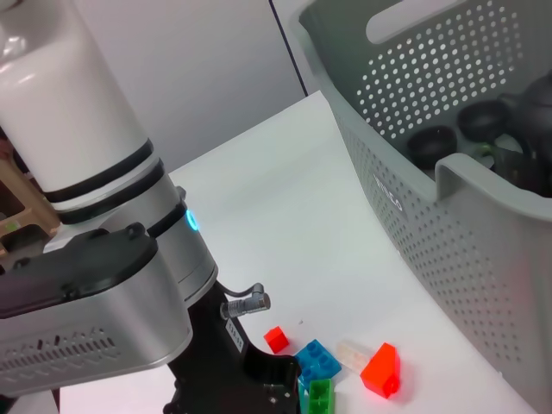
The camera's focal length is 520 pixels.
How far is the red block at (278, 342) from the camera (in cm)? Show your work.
Physical size: about 1.9 cm
Edges: (270, 330), (283, 349)
Size in pixels = sqrt((283 - 270)^2 + (349 - 330)^2) = 23 px
Depth = focal length * physical size / size in pixels = 520 * 1.9 / 23 = 43.0 cm
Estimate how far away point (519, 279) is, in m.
0.24
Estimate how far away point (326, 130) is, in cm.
67.6
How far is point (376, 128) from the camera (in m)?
0.53
